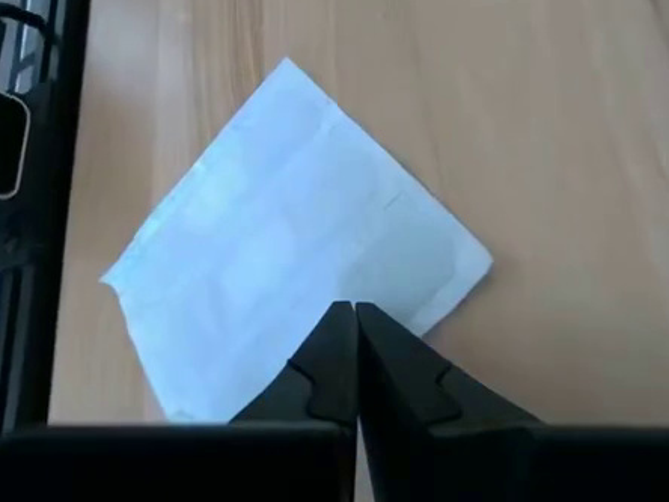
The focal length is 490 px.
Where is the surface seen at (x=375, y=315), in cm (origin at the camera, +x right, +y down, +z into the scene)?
(0.8, 1.3, 9.8)

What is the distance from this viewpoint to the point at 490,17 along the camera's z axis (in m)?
0.113

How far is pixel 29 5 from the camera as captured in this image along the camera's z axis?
220 mm

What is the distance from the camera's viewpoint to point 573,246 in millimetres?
93

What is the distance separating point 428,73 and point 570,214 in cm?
4.7

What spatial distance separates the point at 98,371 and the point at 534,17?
5.80 inches

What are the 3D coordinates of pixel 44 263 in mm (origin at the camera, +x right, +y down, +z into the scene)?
(-106, 4, 173)

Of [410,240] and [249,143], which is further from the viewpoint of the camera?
[249,143]

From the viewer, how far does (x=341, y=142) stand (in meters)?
0.123

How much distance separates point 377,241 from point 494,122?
0.118 feet

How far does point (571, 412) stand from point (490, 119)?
0.060 m

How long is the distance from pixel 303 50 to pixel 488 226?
0.074m

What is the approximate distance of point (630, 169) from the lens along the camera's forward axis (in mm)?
92

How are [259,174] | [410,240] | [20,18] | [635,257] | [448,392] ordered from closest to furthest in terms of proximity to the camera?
[448,392] → [635,257] → [410,240] → [259,174] → [20,18]

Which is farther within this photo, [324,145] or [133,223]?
[133,223]

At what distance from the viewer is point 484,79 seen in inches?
4.32

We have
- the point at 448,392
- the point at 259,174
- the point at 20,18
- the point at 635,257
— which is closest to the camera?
the point at 448,392

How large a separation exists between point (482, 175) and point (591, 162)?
2.0cm

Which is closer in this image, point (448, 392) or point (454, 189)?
point (448, 392)

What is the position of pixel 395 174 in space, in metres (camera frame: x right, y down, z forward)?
(0.014, -0.018, 0.114)

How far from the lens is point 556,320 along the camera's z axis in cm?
9.1

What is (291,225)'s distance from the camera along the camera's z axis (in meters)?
0.122

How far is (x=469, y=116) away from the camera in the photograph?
109 mm
